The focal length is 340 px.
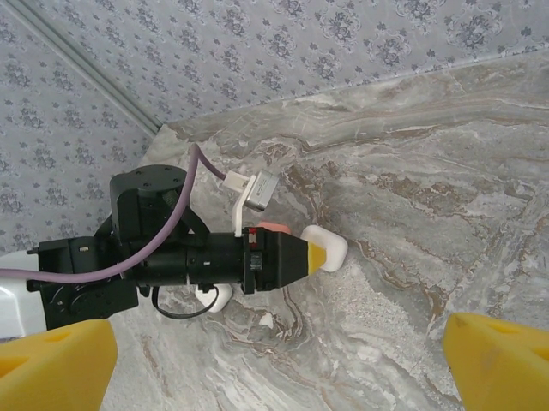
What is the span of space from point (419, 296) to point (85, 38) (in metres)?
0.819

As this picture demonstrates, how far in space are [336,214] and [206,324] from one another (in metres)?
0.237

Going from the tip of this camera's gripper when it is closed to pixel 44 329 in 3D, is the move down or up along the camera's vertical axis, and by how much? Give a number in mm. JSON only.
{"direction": "down", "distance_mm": 53}

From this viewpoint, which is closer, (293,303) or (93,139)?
(293,303)

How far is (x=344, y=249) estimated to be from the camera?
39.5 cm

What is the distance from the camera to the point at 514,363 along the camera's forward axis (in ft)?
0.223

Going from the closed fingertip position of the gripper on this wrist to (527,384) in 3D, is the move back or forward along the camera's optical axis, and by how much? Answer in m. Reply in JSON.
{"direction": "back", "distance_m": 0.029}

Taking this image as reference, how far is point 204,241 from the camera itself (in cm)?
29.5

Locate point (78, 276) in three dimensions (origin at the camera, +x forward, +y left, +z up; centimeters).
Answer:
(23.7, 14.1, -5.1)

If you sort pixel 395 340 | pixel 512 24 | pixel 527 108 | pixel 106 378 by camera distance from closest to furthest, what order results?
pixel 106 378, pixel 395 340, pixel 527 108, pixel 512 24

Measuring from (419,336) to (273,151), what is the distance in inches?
14.89

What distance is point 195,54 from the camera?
0.659 m

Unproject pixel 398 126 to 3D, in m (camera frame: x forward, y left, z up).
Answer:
(0.479, -0.175, 0.113)

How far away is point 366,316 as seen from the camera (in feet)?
1.187

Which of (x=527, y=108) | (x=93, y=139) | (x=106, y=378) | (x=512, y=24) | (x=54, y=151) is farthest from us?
(x=93, y=139)

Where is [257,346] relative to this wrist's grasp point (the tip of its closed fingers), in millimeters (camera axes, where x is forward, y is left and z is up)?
(315, 24, -138)

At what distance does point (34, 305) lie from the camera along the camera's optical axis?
9.16 inches

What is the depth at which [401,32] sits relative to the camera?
48.8 centimetres

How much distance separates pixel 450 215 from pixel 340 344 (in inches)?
7.40

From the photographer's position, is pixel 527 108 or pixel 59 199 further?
pixel 59 199

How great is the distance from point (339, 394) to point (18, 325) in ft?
0.935

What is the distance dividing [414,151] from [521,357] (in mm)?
413

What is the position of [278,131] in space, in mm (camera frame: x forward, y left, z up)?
(615, -4, 135)

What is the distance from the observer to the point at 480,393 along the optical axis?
0.079m

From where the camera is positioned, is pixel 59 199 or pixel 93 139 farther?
pixel 93 139

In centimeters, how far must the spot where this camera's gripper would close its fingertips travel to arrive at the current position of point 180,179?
21.4

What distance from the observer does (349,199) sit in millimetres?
455
